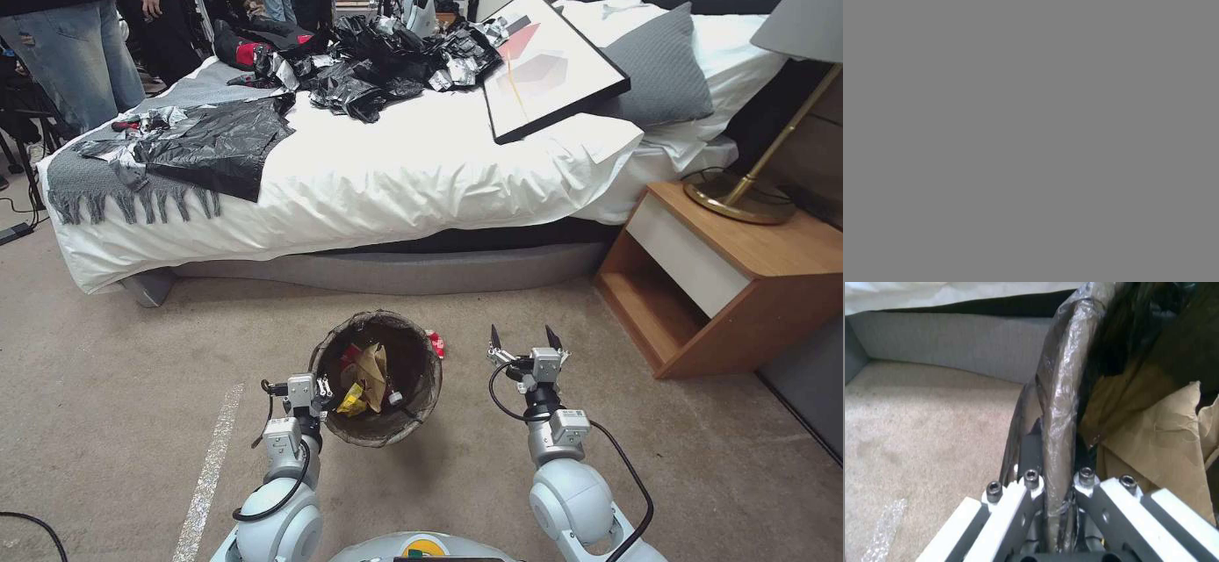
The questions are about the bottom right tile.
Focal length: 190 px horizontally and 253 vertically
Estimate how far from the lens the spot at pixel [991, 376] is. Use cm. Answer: 65.7 centimeters or so.
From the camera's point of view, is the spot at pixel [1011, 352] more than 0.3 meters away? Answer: Yes.
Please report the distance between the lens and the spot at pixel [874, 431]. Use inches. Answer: Roughly 21.7 inches from the viewpoint.
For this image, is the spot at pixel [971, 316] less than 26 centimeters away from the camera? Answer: No.
